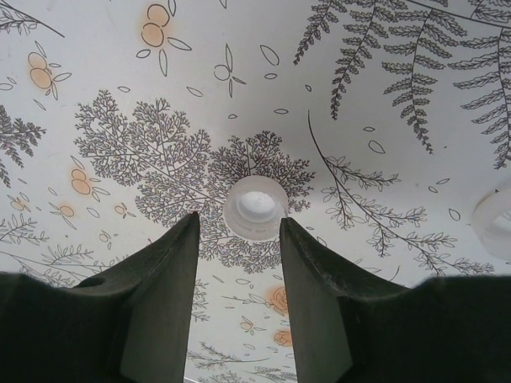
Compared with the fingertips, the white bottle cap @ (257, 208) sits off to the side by 8 millimetres right.
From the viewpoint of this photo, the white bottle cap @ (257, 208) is 160 millimetres away.
